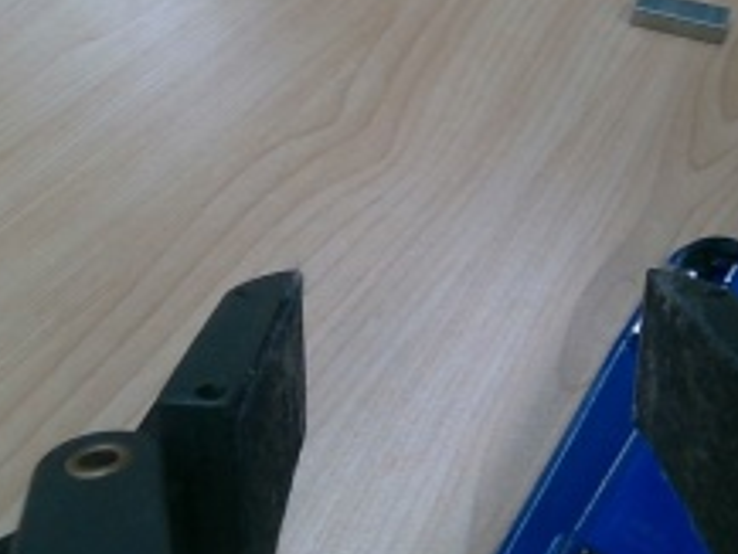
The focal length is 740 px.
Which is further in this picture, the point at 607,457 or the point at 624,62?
the point at 624,62

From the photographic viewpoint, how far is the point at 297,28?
295 mm

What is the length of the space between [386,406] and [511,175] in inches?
3.69

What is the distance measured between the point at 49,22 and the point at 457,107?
0.559 feet

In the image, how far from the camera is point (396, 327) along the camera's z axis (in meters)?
0.22

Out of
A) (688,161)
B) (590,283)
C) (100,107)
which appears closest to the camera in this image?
(590,283)

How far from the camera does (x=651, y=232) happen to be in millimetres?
236

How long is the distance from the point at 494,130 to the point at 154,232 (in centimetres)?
12.2

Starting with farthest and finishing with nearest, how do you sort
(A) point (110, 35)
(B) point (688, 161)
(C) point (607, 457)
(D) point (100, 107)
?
(A) point (110, 35), (D) point (100, 107), (B) point (688, 161), (C) point (607, 457)

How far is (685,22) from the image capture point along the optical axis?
0.28m

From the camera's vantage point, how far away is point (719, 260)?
210 millimetres

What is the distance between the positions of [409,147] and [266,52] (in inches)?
2.91

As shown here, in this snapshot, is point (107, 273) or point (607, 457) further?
point (107, 273)

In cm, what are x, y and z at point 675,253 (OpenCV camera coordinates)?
(9.1, -0.7, 21.7)

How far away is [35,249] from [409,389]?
5.16 inches

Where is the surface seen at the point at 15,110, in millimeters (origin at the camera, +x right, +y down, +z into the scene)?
(-131, -62, 278)

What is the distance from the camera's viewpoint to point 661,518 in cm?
16.1

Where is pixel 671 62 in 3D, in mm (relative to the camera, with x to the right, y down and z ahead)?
(115, -81, 277)

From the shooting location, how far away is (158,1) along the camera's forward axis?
308 millimetres

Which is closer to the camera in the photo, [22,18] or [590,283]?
[590,283]

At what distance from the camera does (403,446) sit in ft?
0.67

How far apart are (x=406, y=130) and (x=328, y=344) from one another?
0.09 metres

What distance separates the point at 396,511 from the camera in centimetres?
19.3
